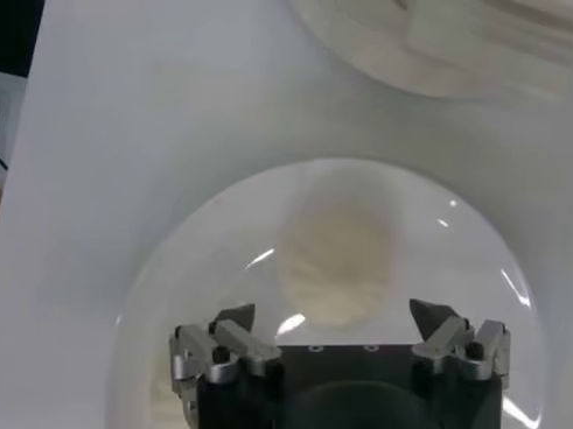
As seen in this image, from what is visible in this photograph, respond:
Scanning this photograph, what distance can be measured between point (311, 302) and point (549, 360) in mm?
214

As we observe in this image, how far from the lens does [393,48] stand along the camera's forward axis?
28.8cm

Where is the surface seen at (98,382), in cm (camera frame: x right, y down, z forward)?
(-12.9, 11.6, 27.2)

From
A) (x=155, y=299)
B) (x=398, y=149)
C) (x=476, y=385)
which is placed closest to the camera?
(x=476, y=385)

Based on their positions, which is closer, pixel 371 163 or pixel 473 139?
pixel 371 163

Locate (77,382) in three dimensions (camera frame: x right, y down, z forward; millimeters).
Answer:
(-142, 115, 270)

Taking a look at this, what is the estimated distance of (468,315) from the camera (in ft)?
0.929

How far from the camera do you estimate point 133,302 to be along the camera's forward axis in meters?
0.260

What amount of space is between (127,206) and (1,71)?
0.674 metres

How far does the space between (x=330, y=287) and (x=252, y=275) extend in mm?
58

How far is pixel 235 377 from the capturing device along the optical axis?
147 mm

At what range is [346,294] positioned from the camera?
282 millimetres

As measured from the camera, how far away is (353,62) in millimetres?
286

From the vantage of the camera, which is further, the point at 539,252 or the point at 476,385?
the point at 539,252

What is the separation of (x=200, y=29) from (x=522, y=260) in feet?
1.018

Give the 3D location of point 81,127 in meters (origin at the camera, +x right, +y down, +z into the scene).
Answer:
(-0.140, -0.059, 0.275)

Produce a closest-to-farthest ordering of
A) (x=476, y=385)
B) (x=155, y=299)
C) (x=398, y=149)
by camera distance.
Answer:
(x=476, y=385), (x=155, y=299), (x=398, y=149)

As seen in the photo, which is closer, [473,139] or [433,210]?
[433,210]

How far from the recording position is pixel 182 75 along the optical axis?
0.925 feet

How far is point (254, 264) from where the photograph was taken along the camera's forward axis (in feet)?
0.899

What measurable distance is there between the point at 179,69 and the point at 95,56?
5.6 centimetres

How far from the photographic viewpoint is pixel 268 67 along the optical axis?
11.32 inches
